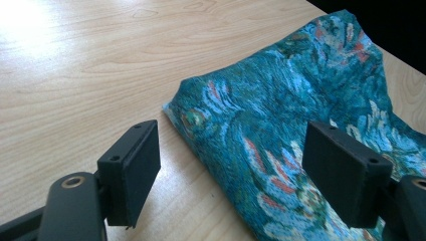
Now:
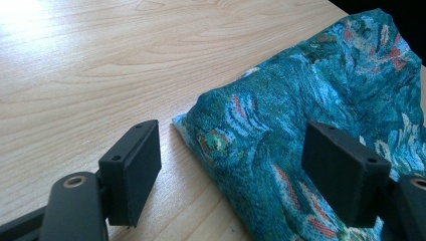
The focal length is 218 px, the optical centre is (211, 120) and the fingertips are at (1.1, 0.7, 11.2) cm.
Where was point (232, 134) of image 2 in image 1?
[208, 112]
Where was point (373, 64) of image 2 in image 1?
[341, 58]
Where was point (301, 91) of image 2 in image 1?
[274, 81]
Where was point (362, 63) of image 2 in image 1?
[332, 57]
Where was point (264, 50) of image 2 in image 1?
[249, 50]
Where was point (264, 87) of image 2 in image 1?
[238, 76]
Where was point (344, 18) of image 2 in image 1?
[315, 19]
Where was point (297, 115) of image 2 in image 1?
[269, 100]
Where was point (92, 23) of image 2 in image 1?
[95, 29]
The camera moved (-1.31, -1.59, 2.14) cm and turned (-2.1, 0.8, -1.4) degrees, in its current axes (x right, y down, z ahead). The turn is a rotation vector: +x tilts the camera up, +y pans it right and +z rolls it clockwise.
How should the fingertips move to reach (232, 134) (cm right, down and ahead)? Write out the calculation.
Match in image 1: (208, 112)
Lens distortion: small
With the camera's turn undone = (208, 112) rotated by (2.1, -0.8, 1.4) degrees = (205, 104)
Shift in y = 104 - 134 = -30 px
Pixels from centre = 104 - 120 = -16 px
Depth = (focal length × move down - pixels from centre × move ahead) / shift = (218 × (-1.59) - (-16) × 2.14) / (-30) = (-346.62 - (-34.24)) / (-30) = -312.38 / (-30) = 10.4 cm
Right of the camera = (x - centre x) × depth / focal length = (232 - 211) × 10.4 / 218 = 1.0 cm
Down from the camera = (y - centre y) × depth / focal length = (134 - 120) × 10.4 / 218 = 0.7 cm
From the fingertips = (right, down, depth) - fingertips = (1.0, 0.7, 10.4) - (1.1, 0.7, 11.2) = (-0.1, 0.0, -0.8) cm
Between the fingers? yes
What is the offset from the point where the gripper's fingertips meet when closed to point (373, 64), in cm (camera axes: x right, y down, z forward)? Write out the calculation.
Match in image 1: (341, 58)
Lens distortion: small
With the camera's turn undone = (341, 58) rotated by (2.1, -0.8, 1.4) degrees = (340, 53)
Shift in x = 340 - 373 = -33 px
Pixels from centre = 340 - 211 = 129 px
Depth = (focal length × move right - pixels from centre × move ahead) / shift = (218 × (-1.31) - 129 × 2.14) / (-33) = (-285.58 - 276.06) / (-33) = -561.64 / (-33) = 17.0 cm
Right of the camera = (x - centre x) × depth / focal length = (373 - 211) × 17.0 / 218 = 12.6 cm
Down from the camera = (y - centre y) × depth / focal length = (64 - 120) × 17.0 / 218 = -4.4 cm
From the fingertips = (right, down, depth) - fingertips = (12.6, -4.4, 17.0) - (1.1, 0.7, 11.2) = (11.5, -5.1, 5.8) cm
Between the fingers? no
